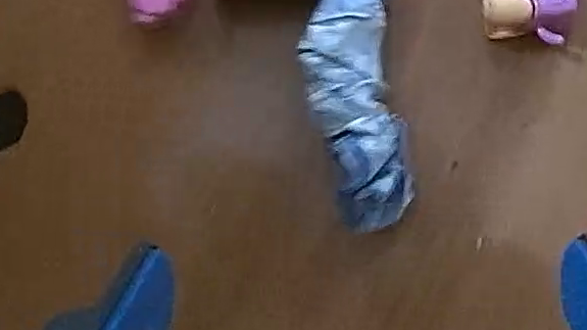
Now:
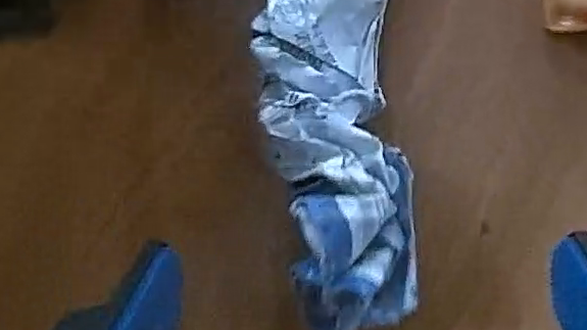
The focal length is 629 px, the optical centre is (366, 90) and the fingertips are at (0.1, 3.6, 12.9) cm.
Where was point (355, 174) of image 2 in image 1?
[371, 127]
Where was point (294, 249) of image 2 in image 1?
[335, 177]
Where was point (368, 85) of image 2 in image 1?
[375, 77]
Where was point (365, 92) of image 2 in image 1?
[375, 81]
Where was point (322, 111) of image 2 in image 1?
[348, 93]
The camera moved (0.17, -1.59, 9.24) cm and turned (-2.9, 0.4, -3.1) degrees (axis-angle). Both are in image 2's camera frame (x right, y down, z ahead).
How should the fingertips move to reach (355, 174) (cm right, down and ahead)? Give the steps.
Match in image 1: (371, 127)
Lens distortion: small
With the camera's turn undone = (371, 127) rotated by (2.9, -0.4, 3.1) degrees = (365, 95)
Parallax in y = 95 - 174 = -79 px
Pixels from centre = 95 - 90 = 5 px
Depth = (focal length * move down - pixels from centre * move ahead) / parallax = (629 * (-1.59) - 5 * 9.24) / (-79) = (-1000.11 - 46.2) / (-79) = -1046.31 / (-79) = 13.2 cm
Right of the camera = (x - centre x) * depth / focal length = (355 - 366) * 13.2 / 629 = -0.2 cm
Down from the camera = (y - centre y) * depth / focal length = (174 - 90) * 13.2 / 629 = 1.8 cm
From the fingertips = (right, down, depth) - fingertips = (-0.2, 1.8, 13.2) - (0.1, 3.6, 12.9) = (-0.3, -1.8, 0.3) cm
Between the fingers? maybe
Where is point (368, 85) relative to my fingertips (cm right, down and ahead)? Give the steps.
Match in image 1: (375, 77)
Lens distortion: small
With the camera's turn undone = (375, 77) rotated by (2.9, -0.4, 3.1) degrees = (372, 45)
Parallax in y = 45 - 85 = -40 px
Pixels from centre = 45 - 90 = -45 px
Depth = (focal length * move down - pixels from centre * move ahead) / parallax = (629 * (-1.59) - (-45) * 9.24) / (-40) = (-1000.11 - (-415.8)) / (-40) = -584.31 / (-40) = 14.6 cm
Right of the camera = (x - centre x) * depth / focal length = (368 - 366) * 14.6 / 629 = 0.0 cm
Down from the camera = (y - centre y) * depth / focal length = (85 - 90) * 14.6 / 629 = -0.1 cm
From the fingertips = (right, down, depth) - fingertips = (0.0, -0.1, 14.6) - (0.1, 3.6, 12.9) = (-0.1, -3.7, 1.7) cm
Between the fingers? no
